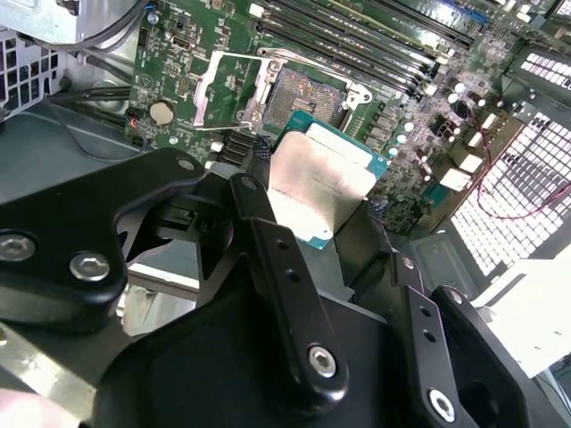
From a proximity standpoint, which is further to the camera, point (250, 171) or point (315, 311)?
point (250, 171)

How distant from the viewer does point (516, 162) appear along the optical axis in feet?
0.91

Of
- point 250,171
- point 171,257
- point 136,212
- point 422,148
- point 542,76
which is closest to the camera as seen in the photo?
point 136,212

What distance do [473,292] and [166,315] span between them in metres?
0.31

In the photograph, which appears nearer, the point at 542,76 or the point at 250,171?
the point at 250,171

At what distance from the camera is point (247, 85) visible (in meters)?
0.30

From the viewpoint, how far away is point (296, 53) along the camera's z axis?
28.0cm

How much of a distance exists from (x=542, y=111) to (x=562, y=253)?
4.62 inches

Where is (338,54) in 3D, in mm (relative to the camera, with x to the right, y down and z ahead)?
(43, -125, 281)

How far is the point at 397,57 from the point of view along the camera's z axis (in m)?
0.28

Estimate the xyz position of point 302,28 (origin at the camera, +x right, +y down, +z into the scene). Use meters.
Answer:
(0.014, -0.141, 0.270)

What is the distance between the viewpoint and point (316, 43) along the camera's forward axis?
27.6 centimetres

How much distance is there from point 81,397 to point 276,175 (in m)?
0.10

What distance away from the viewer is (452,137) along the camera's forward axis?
12.20 inches

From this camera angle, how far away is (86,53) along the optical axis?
300mm

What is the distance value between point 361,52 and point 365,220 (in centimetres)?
19.3

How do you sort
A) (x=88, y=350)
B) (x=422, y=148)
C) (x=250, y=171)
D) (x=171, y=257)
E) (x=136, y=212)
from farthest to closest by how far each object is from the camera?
(x=422, y=148) → (x=171, y=257) → (x=250, y=171) → (x=136, y=212) → (x=88, y=350)

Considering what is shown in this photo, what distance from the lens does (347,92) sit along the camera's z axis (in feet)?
0.98

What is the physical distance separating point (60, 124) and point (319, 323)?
1.097ft

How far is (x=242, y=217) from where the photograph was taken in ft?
0.31

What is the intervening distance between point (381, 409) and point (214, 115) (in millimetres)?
288

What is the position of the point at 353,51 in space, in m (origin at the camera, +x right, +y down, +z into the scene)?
(0.055, -0.127, 0.278)

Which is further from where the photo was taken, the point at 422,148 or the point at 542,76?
the point at 422,148
